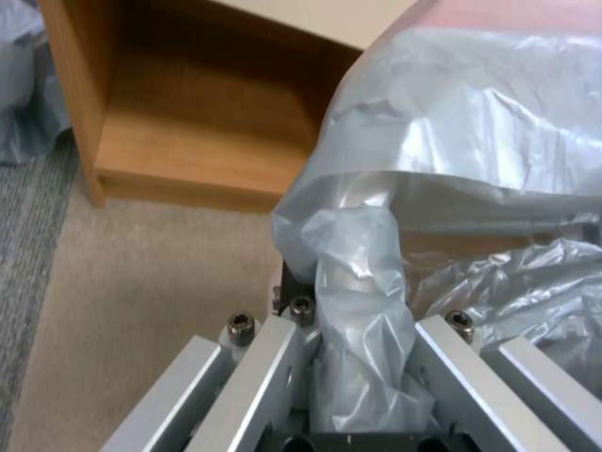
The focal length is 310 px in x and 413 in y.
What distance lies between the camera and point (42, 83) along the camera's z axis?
0.415 metres

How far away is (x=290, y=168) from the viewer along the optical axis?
20.51 inches

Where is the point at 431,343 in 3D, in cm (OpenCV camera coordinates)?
(3.5, 2.4, 8.2)

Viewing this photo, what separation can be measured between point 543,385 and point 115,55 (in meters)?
0.566

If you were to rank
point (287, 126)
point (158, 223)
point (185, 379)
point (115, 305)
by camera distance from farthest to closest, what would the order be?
point (287, 126) > point (158, 223) > point (115, 305) > point (185, 379)

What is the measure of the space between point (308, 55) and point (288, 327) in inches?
25.88

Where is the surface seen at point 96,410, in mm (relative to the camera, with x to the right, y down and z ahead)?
(-239, 162, 355)

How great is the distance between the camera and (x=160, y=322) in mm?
414

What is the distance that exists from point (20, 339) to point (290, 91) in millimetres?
492

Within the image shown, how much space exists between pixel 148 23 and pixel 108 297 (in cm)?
36.9

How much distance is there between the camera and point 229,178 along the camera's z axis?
46.9 cm

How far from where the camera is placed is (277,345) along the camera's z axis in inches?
3.28

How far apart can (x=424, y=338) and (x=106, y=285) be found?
0.441 metres

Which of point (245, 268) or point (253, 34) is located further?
point (253, 34)

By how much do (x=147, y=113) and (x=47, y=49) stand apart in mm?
130

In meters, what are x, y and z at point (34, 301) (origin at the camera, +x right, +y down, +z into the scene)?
(-0.330, 0.071, 0.377)

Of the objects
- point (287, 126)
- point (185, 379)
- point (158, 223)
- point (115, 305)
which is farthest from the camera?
point (287, 126)

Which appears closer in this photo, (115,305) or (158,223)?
(115,305)

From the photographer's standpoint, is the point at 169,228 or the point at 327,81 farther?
the point at 327,81

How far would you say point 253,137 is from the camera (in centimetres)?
52.1

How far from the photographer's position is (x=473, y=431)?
69mm

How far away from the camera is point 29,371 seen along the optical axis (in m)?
0.349

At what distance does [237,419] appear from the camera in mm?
65
